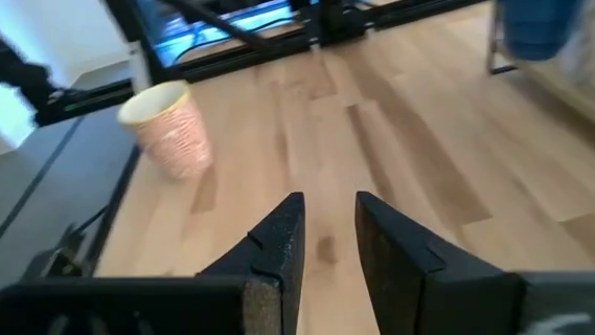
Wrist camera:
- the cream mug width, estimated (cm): 7.8
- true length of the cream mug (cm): 12.7
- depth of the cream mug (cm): 38.7
